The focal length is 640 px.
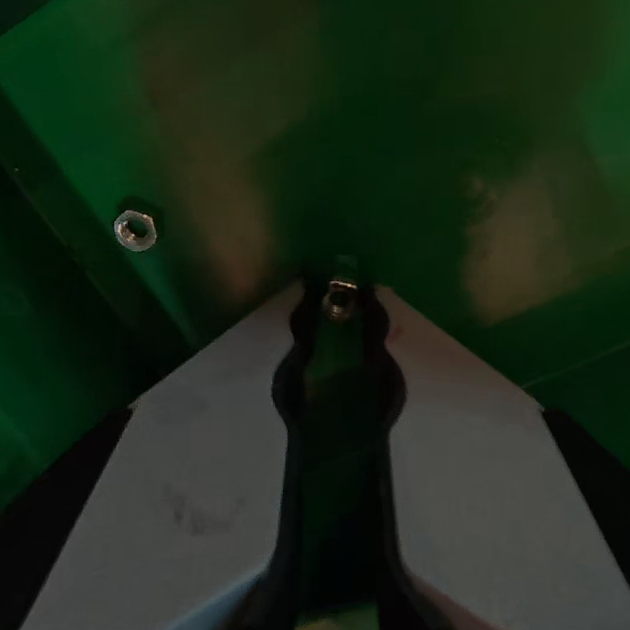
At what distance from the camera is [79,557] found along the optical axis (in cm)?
7.3

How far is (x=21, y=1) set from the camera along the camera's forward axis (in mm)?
128

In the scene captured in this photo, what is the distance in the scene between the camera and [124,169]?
152 mm

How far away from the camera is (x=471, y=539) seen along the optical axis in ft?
0.240

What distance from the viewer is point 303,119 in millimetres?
143
